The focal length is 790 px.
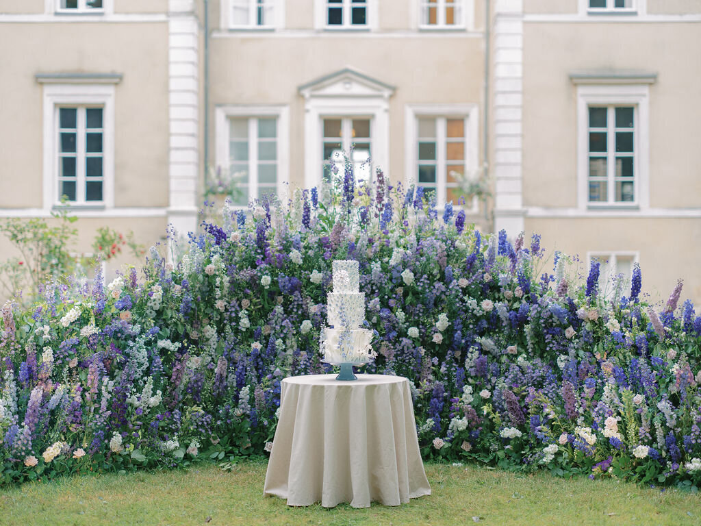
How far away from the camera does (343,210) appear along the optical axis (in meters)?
6.39

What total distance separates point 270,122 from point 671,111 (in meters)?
6.35

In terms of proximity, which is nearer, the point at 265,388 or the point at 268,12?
the point at 265,388

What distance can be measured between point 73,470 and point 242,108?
857 cm

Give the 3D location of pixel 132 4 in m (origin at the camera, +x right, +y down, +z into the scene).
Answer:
(-3.41, -4.04, 12.34)

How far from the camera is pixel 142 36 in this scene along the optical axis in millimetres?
12352

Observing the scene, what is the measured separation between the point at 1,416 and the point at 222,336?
1665mm

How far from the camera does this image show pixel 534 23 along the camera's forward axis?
1231cm

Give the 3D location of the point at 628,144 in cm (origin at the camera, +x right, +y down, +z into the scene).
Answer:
(439, -186, 1244)

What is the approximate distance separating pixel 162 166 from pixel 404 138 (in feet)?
12.7

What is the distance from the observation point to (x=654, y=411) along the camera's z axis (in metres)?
4.91

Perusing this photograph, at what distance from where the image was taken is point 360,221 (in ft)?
20.9

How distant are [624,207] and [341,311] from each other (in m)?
8.81

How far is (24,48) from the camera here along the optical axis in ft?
40.6

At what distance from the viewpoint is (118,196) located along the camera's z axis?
12.3 meters

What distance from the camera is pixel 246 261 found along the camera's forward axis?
6133 millimetres

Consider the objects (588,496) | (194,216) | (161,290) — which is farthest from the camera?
(194,216)

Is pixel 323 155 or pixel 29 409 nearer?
pixel 29 409

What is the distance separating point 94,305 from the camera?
5602 mm

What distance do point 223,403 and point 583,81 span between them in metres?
8.78

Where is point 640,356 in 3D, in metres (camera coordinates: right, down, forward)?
(1.97, 0.64, 5.36)

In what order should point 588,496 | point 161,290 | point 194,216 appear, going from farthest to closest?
point 194,216
point 161,290
point 588,496

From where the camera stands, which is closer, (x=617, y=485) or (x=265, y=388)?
(x=617, y=485)
